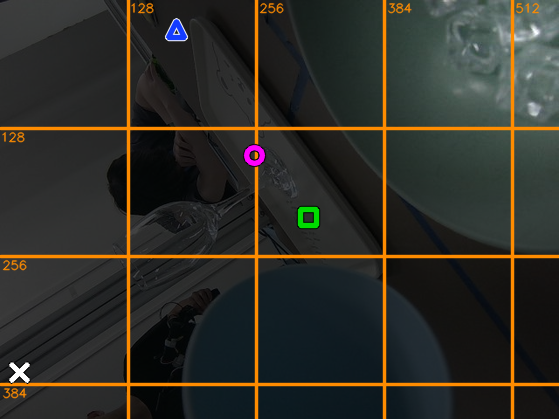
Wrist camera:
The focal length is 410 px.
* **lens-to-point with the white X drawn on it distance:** 58.0 cm
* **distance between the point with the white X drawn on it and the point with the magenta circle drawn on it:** 46.0 cm
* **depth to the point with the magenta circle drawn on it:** 53.0 cm
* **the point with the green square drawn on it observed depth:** 48.2 cm
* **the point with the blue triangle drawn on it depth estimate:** 50.5 cm
